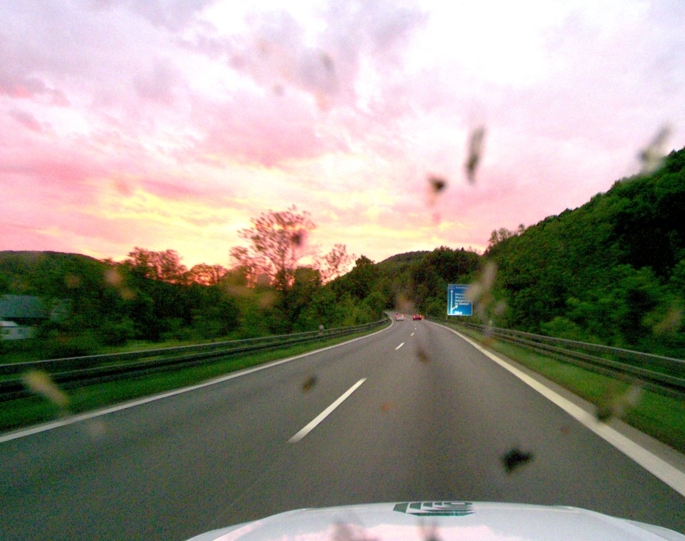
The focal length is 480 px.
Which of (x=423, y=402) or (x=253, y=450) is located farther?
(x=423, y=402)

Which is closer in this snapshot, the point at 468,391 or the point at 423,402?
the point at 423,402

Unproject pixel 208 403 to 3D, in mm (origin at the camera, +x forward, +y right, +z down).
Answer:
(9765, -2501, 2553)

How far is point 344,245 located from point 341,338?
733 inches

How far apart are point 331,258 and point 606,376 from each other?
45545mm

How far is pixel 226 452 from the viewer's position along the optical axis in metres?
5.84

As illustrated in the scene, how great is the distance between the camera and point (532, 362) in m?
13.1

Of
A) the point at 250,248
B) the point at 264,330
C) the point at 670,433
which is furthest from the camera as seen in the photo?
the point at 250,248

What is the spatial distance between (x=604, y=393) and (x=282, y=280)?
1782 inches

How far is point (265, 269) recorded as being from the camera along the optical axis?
51610mm

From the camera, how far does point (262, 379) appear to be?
44.8 ft

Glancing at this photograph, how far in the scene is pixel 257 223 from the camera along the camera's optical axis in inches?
1942

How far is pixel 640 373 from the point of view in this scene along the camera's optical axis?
719cm

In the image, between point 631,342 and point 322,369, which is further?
point 631,342

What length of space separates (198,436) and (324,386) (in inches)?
193

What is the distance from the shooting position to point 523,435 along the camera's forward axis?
19.1ft

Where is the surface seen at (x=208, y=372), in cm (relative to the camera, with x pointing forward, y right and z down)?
(1470, -375, 295)

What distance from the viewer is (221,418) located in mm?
7997

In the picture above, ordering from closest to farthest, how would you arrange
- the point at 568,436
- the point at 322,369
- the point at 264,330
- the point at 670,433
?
the point at 670,433, the point at 568,436, the point at 322,369, the point at 264,330

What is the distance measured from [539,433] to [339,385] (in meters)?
6.20

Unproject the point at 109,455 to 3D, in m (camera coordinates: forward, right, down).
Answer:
(6.03, -2.66, 2.15)

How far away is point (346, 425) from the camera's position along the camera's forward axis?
7056 millimetres

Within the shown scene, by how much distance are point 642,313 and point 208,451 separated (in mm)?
19511
